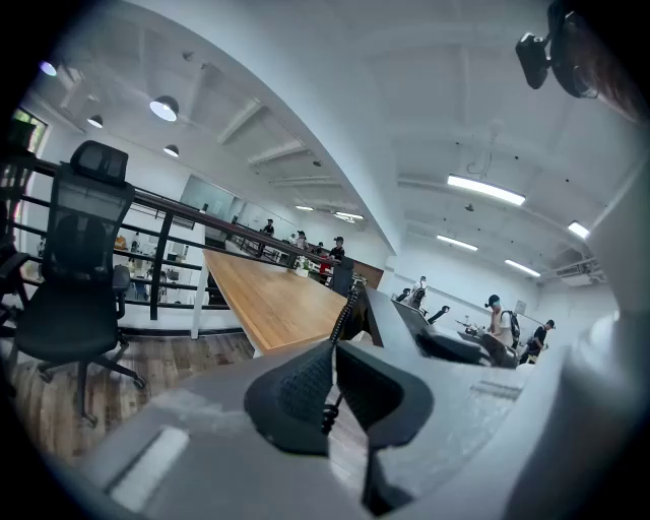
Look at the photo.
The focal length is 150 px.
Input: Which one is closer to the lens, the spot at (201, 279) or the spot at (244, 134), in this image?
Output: The spot at (201, 279) is closest.
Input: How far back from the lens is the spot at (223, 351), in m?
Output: It's about 1.04 meters away.
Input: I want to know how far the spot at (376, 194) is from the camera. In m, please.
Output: Maybe 2.80 meters.
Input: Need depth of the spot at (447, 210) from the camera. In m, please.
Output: Close to 3.55 meters.
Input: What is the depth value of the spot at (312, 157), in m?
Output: 4.03 meters or so.
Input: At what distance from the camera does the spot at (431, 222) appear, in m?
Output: It's roughly 4.59 meters from the lens.
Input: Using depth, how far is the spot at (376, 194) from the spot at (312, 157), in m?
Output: approx 2.59 meters
